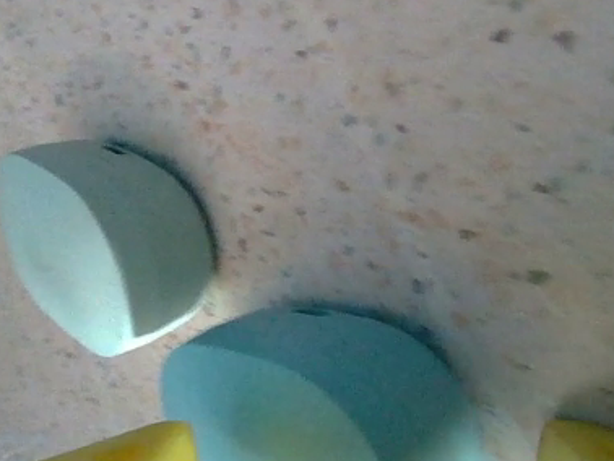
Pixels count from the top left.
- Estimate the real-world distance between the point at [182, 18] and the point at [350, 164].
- About 4.8 centimetres.
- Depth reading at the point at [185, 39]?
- About 12.5 centimetres.
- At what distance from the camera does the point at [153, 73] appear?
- About 13.7 centimetres.
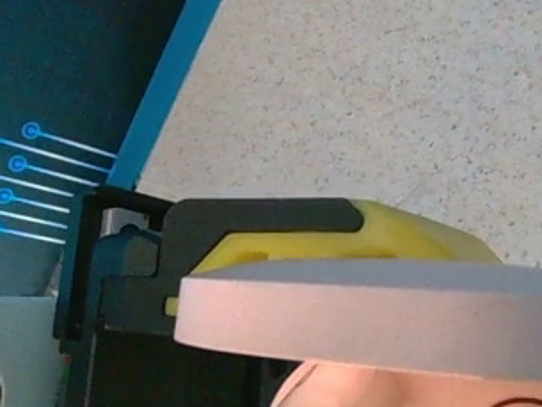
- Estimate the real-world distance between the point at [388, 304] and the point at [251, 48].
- About 56.4 centimetres.
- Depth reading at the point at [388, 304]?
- About 7.1 centimetres.
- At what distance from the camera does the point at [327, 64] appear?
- About 54.0 centimetres.
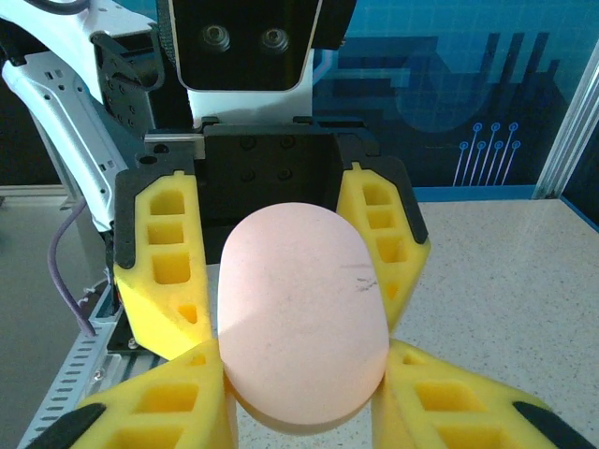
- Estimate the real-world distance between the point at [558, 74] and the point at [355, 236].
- About 80.4 centimetres.
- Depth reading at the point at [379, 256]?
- About 12.4 centimetres.
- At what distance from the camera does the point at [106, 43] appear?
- About 24.8 centimetres.
